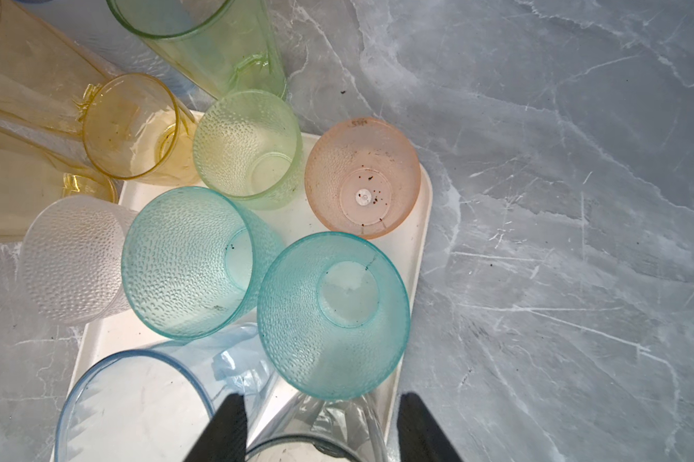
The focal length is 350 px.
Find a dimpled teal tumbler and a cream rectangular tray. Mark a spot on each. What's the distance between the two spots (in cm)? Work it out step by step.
Dimpled teal tumbler: pixel (334, 318), depth ~ 18.0 cm
Cream rectangular tray: pixel (117, 333), depth ~ 31.3 cm
Gap in the image plane ~ 19.8 cm
Depth gap = 31.3 - 18.0 = 13.3 cm
Distance = sqrt(gap in the image plane**2 + depth gap**2) = sqrt(19.8**2 + 13.3**2) = 23.9 cm
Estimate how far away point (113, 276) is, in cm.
21.3
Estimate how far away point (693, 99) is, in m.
0.28
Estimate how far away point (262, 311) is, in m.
0.18
